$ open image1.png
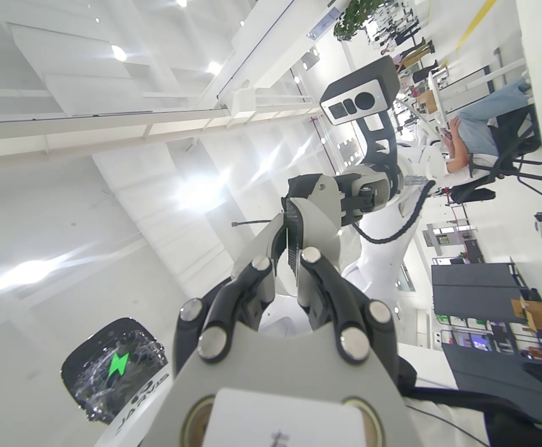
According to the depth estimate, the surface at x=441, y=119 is 206 cm from the camera.
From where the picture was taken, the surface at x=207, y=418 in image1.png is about 5 cm away.
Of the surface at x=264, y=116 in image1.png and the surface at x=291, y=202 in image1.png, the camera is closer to the surface at x=291, y=202 in image1.png.
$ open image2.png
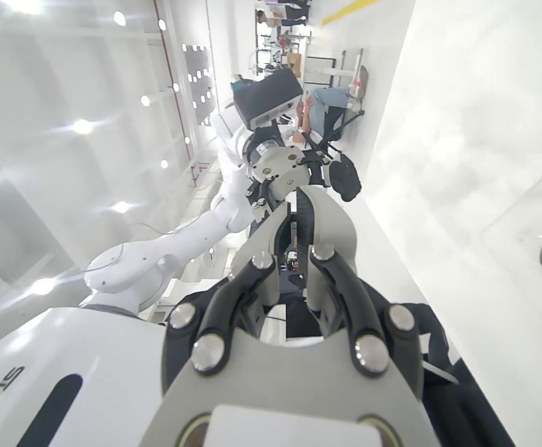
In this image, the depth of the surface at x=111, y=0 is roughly 425 cm.
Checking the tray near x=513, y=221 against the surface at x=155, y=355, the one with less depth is the tray near x=513, y=221.
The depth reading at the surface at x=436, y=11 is 29 cm.
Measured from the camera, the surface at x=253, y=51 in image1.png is 452 cm away.
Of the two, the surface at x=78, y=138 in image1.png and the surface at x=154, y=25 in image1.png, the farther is the surface at x=154, y=25 in image1.png.
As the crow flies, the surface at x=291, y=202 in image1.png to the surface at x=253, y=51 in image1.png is 586 cm.
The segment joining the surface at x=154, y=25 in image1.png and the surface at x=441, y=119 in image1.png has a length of 510 cm.
